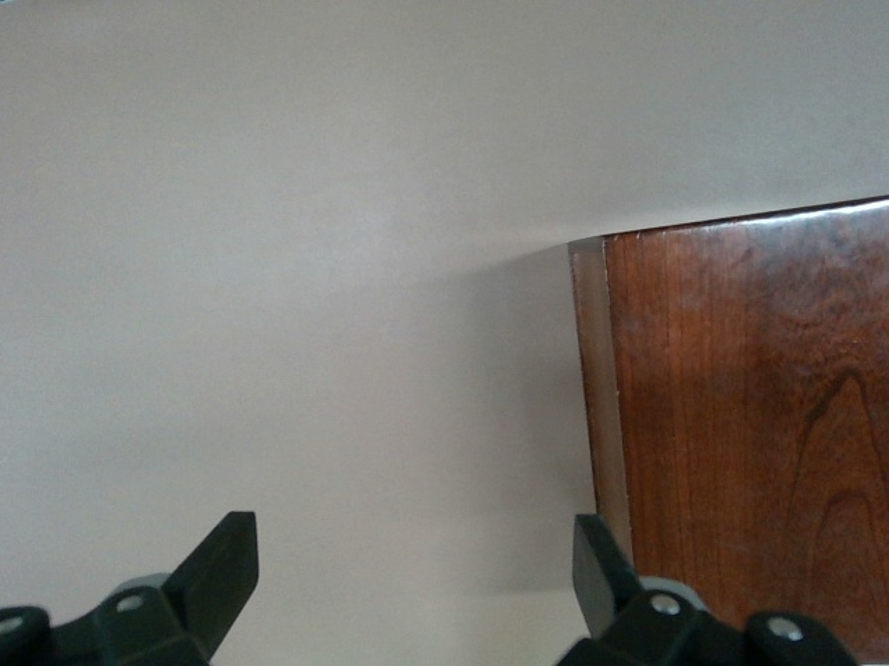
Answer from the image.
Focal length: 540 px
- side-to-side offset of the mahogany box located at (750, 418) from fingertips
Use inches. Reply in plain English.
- Roughly 8.9 inches to the right for the mahogany box located at (750, 418).
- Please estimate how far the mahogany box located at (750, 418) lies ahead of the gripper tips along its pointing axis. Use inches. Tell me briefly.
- 8.6 inches or so.
